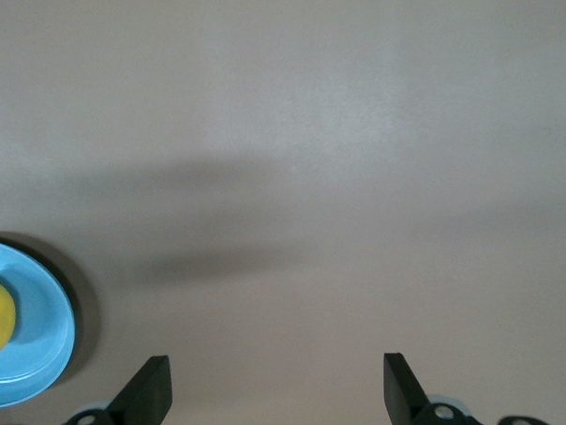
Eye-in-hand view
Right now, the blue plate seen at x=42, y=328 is 0.380 m from the gripper tips.
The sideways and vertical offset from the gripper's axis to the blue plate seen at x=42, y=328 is 0.283 m to the left and 0.085 m down.
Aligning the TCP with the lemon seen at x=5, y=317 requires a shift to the left.
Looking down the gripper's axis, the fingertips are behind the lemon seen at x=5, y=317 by 0.206 m.
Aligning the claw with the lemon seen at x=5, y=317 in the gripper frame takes 0.295 m to the left and 0.058 m down.
